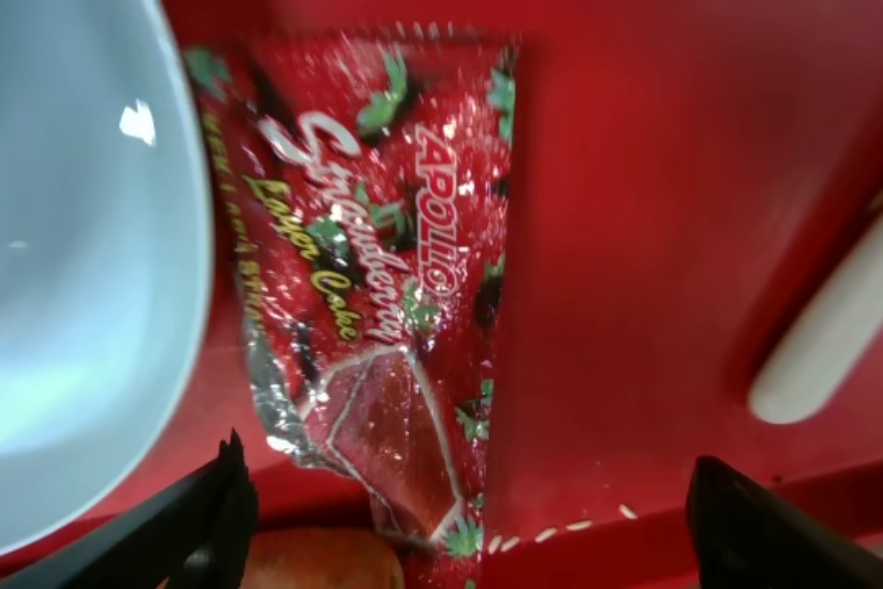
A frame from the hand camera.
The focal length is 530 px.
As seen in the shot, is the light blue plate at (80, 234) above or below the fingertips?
Above
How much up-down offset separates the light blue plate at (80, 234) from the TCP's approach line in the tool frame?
Up 1.4 inches
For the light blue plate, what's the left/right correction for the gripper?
Left 3.2 inches
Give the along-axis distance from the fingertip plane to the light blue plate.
1.3 inches
